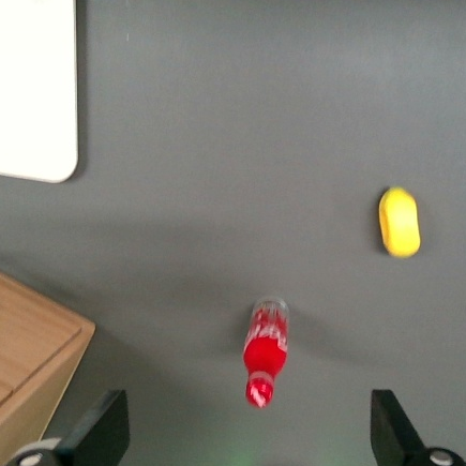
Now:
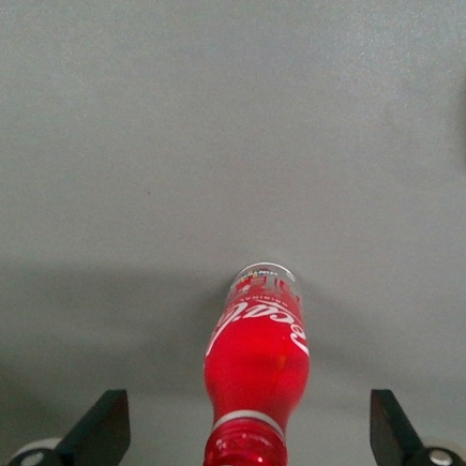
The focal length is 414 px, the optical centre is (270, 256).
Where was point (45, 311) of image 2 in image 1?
[158, 323]
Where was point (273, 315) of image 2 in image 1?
[271, 335]
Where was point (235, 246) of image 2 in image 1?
[254, 289]
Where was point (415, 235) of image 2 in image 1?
[347, 281]
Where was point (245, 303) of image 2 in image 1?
[259, 326]
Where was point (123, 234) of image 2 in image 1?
[197, 284]
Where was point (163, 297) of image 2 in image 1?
[218, 314]
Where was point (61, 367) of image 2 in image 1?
[166, 350]
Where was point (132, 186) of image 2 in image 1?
[201, 262]
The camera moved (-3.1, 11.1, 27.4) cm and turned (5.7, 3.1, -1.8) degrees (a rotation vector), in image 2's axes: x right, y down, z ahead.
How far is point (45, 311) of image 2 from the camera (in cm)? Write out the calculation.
In image 1: (158, 323)
Lens distortion: small
With the camera's turn undone = (158, 323) rotated by (-5.7, -3.1, 1.8) degrees = (128, 364)
Disparity in x = 128 - 45 = 83 px
Pixels from centre = 128 - 270 = -142 px
Depth = (focal length * move right - pixels from centre * move ahead) / disparity = (414 * (-3.1) - (-142) * 27.4) / 83 = (-1283.4 - (-3890.8)) / 83 = 2607.4 / 83 = 31.4 cm
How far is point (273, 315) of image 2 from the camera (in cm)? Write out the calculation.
In image 1: (271, 335)
Lens distortion: small
With the camera's turn undone = (271, 335) rotated by (-5.7, -3.1, 1.8) degrees = (245, 378)
Disparity in y = 378 - 315 = 63 px
Pixels from centre = 378 - 256 = 122 px
Depth = (focal length * move down - pixels from centre * move ahead) / disparity = (414 * 11.1 - 122 * 27.4) / 63 = (4595.4 - 3342.8) / 63 = 1252.6 / 63 = 19.9 cm
